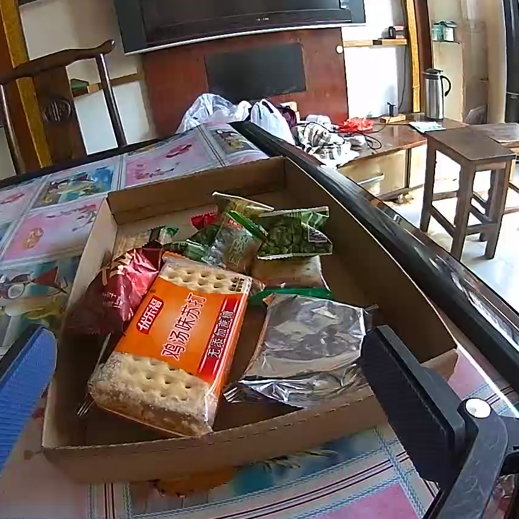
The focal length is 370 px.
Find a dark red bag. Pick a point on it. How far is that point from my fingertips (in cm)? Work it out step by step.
Where the fingertips would meet: pixel (210, 322), depth ≈ 12.9 cm
Dark red bag: pixel (116, 290), depth ≈ 19.4 cm
Ahead = object depth - fingertip depth = 19.4 - 12.9 = 6.5 cm
Right of the fingertips ≈ -5.0 cm
Down from the fingertips ≈ 0.2 cm
Distance = √(ahead² + right² + down²) = √(6.5² + (-5.0)² + 0.2²) = 8.2 cm
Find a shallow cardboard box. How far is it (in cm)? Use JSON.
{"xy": [214, 452], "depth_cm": 13.9}
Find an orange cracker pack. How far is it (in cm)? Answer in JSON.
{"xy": [177, 346], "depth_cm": 17.9}
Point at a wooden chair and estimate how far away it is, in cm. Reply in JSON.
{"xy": [57, 104], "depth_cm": 112.7}
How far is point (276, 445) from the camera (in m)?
0.143
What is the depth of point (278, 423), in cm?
13.3
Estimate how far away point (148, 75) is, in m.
1.597
